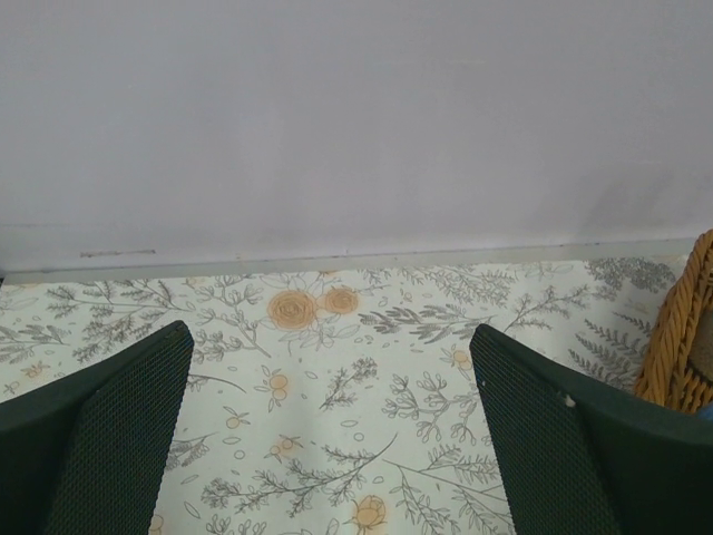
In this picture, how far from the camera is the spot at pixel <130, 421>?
10.3 centimeters.

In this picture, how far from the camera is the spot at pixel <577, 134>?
37.9 centimeters.

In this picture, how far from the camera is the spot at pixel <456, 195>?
41.1 centimeters.

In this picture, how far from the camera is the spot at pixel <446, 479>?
30.6 centimeters.

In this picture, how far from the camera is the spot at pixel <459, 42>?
31.1 centimeters.

